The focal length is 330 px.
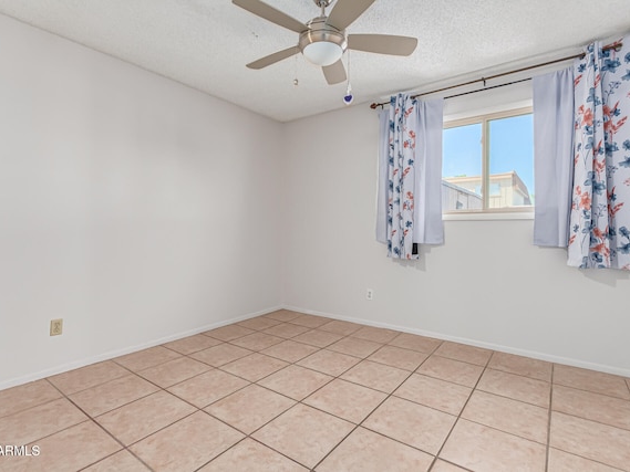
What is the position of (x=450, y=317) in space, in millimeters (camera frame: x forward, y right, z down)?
(3139, 1272, 770)

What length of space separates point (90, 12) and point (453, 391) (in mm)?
3412

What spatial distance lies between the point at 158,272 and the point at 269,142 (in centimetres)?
209

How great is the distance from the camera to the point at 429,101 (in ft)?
10.5

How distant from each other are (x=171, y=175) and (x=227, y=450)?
240 cm

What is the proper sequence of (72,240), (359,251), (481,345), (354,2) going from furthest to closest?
(359,251)
(481,345)
(72,240)
(354,2)

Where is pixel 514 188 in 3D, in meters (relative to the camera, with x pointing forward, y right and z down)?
(2.88, 1.72, -0.41)

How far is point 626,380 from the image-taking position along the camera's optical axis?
91.7 inches

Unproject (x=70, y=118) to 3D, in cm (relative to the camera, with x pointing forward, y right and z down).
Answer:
(247, -181, -87)

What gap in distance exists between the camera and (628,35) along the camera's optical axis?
2.28 metres

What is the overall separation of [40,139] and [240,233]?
1961 millimetres

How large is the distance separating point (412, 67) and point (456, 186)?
1.14 meters

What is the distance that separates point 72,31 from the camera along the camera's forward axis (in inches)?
92.8

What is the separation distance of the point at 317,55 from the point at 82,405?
244 centimetres

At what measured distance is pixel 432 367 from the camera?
256 centimetres

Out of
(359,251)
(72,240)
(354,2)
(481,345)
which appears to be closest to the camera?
(354,2)

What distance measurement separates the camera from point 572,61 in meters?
2.56

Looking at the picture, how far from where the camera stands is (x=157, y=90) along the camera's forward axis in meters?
3.01

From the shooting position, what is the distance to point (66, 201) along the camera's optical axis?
246 centimetres

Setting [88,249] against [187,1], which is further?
[88,249]

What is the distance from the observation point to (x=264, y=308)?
4.16 m

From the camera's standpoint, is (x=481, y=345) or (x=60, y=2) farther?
(x=481, y=345)
